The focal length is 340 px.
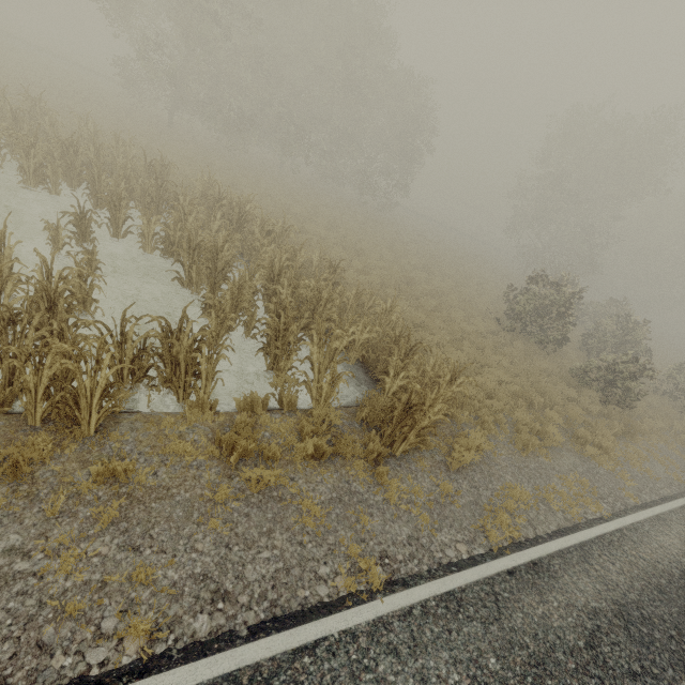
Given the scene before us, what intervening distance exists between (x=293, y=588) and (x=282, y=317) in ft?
15.7

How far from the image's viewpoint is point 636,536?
764 cm

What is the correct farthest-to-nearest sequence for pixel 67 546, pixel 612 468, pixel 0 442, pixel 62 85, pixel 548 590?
pixel 62 85 → pixel 612 468 → pixel 548 590 → pixel 0 442 → pixel 67 546

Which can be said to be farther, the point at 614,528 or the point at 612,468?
the point at 612,468

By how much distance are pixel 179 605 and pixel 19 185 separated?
1406 cm

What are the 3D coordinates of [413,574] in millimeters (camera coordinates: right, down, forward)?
(1034, 3367, 4977)

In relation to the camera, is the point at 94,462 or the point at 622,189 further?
the point at 622,189

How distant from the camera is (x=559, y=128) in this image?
3259cm

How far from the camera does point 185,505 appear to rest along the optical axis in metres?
4.54

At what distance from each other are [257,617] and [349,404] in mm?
4758

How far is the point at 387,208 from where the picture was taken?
114 ft

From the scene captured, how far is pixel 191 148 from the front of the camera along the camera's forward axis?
23.9 m

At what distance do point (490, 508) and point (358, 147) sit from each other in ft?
96.5

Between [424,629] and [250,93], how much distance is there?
32.6m

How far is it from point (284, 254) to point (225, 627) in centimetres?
841

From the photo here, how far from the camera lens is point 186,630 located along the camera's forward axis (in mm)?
3500

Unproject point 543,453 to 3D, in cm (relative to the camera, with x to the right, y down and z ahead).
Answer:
(540, 298, 922)

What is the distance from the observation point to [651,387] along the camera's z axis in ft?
64.9

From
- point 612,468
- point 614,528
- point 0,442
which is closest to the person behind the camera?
point 0,442

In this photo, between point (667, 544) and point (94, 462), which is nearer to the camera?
point (94, 462)

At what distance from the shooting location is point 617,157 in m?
30.5

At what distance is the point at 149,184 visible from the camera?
1155 cm
